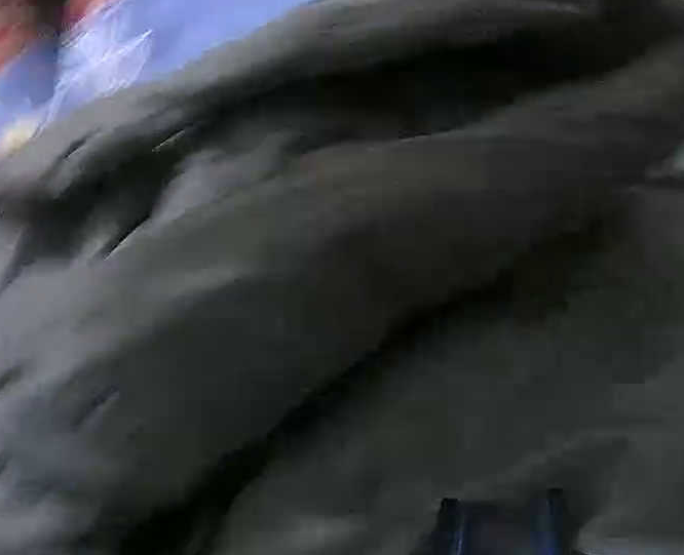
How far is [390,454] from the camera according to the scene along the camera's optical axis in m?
0.119

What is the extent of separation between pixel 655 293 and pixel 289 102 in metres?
0.089

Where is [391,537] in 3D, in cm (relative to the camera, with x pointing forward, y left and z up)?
(10.9, -0.8, -4.7)

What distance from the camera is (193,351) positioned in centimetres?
11.2

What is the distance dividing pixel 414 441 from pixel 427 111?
2.64 inches

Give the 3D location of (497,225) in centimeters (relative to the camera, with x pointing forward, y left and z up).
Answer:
(11.7, -2.9, 1.0)

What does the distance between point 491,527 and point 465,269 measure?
50mm

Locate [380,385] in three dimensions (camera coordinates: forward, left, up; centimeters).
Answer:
(12.8, -0.8, -2.2)

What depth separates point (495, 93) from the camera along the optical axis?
0.126 m

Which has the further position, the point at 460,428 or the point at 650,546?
the point at 460,428

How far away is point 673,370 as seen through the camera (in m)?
0.112

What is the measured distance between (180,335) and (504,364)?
0.208 ft

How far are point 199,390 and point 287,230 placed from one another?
0.108ft

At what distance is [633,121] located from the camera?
11.4 centimetres

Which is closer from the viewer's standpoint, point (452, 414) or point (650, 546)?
point (650, 546)

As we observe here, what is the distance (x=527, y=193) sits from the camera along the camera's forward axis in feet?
0.379

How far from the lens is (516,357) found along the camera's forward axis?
0.123 meters

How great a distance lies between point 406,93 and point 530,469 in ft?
0.263

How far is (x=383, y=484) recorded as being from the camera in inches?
4.55

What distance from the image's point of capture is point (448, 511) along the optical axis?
0.337 ft

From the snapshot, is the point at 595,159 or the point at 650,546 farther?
the point at 595,159
